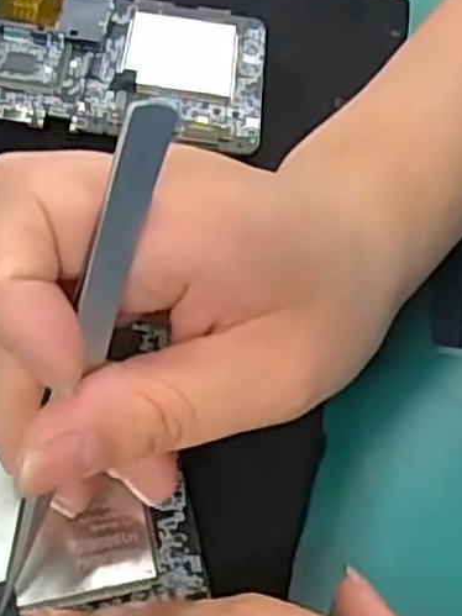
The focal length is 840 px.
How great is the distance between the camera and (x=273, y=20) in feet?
1.093

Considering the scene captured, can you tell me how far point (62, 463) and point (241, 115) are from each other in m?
0.174

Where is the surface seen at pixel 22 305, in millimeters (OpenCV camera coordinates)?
(-37, -1, 147)

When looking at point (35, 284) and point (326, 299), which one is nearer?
point (35, 284)

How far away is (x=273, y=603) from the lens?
179mm

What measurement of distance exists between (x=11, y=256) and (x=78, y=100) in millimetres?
159

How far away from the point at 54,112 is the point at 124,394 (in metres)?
0.152

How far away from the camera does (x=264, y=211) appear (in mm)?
171

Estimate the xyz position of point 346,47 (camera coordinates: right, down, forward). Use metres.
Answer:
(0.045, -0.104, 0.330)

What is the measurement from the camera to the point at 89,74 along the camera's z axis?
297mm

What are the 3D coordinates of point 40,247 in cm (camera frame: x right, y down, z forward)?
(-3.4, -1.1, 14.8)

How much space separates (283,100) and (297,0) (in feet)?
0.202

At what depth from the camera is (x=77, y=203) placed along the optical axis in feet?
0.492

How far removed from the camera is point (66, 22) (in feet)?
0.998

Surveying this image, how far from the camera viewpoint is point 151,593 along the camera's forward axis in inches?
8.20

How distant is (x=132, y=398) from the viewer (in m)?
0.166

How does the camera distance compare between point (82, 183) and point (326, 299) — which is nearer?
point (82, 183)

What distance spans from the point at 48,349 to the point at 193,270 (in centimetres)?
3.2

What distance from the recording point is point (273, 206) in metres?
0.172

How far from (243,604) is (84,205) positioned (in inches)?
3.48
